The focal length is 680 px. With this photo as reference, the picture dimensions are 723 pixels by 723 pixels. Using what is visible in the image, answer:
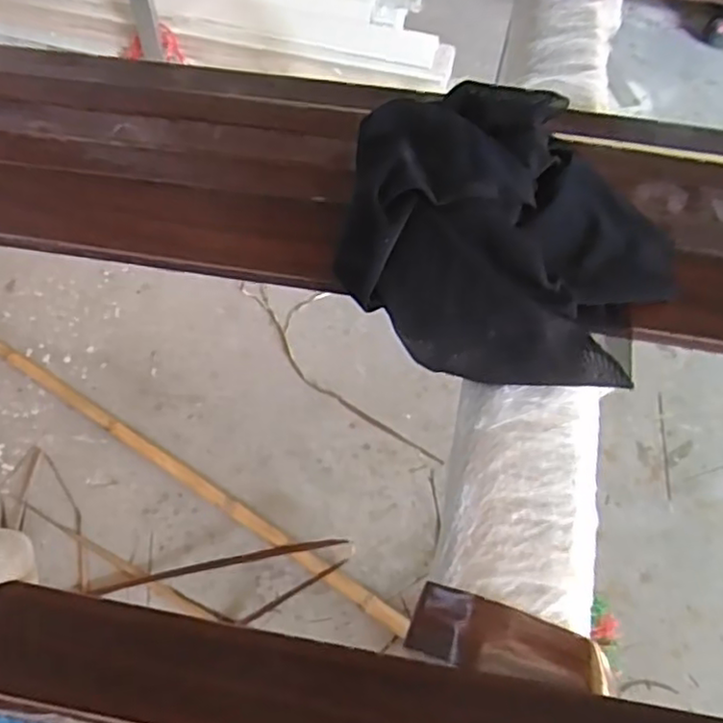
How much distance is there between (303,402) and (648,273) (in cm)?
106.1

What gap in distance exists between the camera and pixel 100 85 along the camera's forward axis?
397 millimetres

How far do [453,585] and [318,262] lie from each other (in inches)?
6.26

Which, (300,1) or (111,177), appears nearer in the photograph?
(111,177)

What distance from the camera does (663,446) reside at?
125.2cm

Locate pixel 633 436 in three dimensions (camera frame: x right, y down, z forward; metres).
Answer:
(0.508, 0.139, 1.272)

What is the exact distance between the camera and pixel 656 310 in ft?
1.019

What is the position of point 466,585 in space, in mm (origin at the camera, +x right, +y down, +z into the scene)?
(41, 88, 266)

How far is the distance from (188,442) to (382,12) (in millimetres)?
1120

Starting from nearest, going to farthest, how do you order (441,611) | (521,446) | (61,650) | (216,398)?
(61,650) < (441,611) < (521,446) < (216,398)

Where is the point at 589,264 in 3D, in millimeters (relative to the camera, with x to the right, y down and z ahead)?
(104, -44, 311)

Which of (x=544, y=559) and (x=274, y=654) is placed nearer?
(x=274, y=654)

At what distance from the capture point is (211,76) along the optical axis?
1.324 feet

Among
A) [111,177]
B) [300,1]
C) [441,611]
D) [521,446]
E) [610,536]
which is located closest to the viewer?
[441,611]

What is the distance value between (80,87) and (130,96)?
0.030 meters

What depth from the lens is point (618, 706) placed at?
0.236 meters

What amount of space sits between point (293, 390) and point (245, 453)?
0.536ft

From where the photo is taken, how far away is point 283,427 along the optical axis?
131.5 cm

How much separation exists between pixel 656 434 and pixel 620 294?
3.489 feet

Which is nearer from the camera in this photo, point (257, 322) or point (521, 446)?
point (521, 446)

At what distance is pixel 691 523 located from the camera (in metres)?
1.197

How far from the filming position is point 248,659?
23.7cm

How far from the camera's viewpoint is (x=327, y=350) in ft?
4.629
